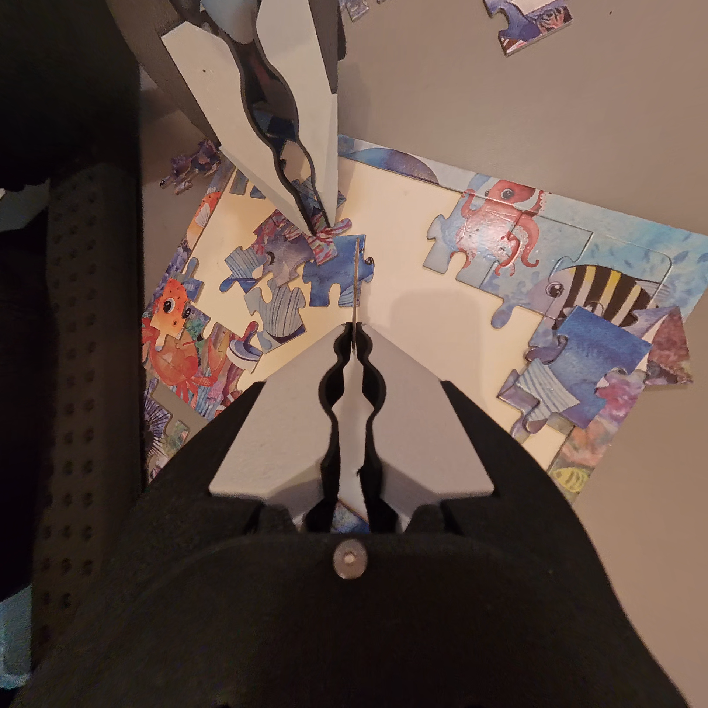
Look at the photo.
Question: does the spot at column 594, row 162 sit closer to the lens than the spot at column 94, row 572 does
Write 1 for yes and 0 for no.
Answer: 1

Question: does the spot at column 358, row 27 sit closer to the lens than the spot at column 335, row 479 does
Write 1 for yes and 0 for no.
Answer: 0

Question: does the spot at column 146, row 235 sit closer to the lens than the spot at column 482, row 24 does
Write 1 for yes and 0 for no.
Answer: 0

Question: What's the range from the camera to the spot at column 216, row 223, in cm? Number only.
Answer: 22.6

